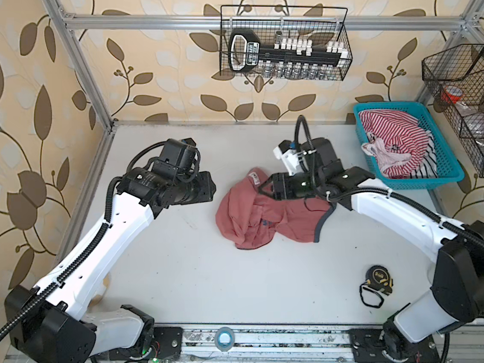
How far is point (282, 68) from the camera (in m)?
0.889
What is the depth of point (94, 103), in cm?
117.4
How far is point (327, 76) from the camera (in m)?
0.904
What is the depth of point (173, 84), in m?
1.125
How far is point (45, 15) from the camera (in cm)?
89.6
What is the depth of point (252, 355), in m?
0.745
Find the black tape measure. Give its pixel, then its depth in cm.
(368, 287), 83.5 cm
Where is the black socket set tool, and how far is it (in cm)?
(285, 58), 85.5 cm
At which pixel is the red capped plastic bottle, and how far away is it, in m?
(482, 126), 0.803 m
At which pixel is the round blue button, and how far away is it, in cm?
(224, 338), 77.1 cm
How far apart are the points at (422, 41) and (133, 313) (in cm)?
111.1
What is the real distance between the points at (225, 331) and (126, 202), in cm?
47.0
